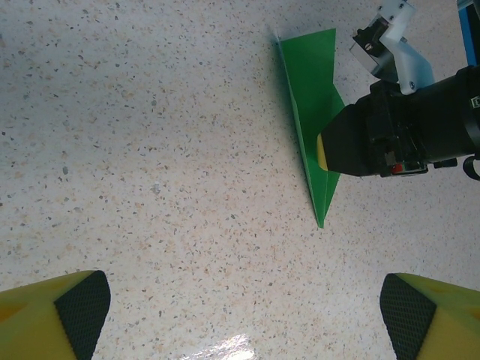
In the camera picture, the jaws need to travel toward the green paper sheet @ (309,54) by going up.
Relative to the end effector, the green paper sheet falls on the right.
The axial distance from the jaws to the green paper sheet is 26.0 centimeters.
